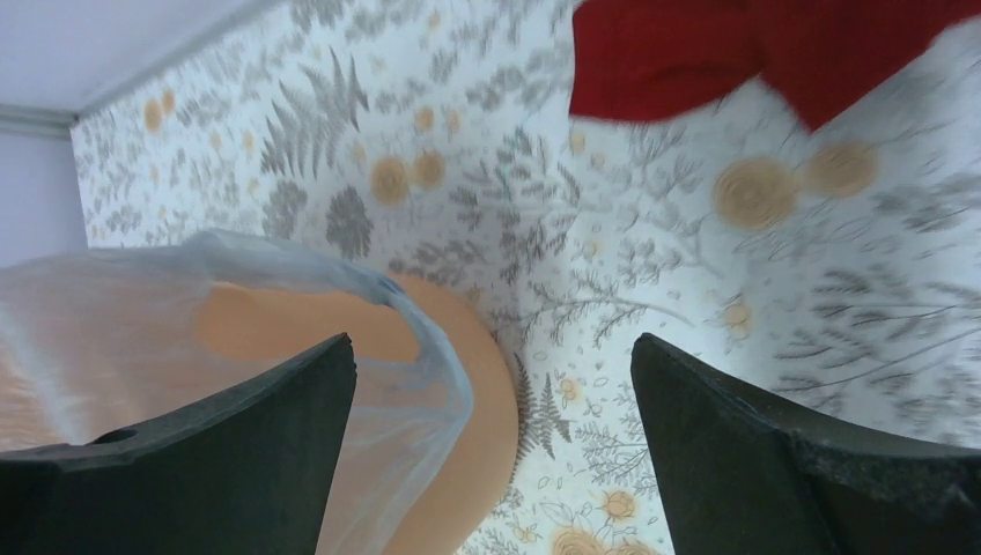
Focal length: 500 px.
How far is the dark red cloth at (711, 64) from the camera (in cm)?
23.6
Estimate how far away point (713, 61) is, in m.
0.249
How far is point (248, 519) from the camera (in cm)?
8.6
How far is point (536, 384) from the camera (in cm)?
34.8
